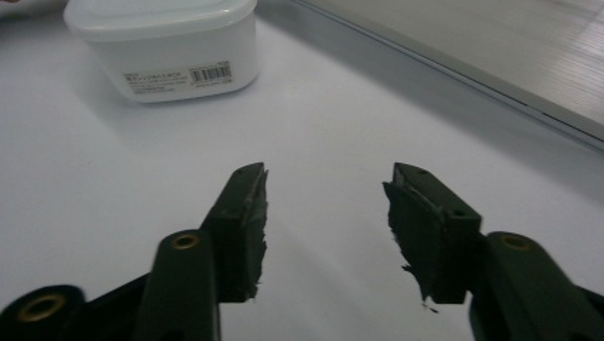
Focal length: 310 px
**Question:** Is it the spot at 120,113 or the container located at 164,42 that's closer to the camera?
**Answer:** container located at 164,42

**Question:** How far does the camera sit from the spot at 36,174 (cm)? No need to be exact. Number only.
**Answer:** 19

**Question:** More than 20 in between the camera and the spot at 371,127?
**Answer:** No

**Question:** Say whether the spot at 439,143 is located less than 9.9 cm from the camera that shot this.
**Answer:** No

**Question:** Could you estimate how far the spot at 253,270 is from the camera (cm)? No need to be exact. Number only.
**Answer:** 8

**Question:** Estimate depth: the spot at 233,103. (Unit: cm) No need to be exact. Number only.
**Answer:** 22

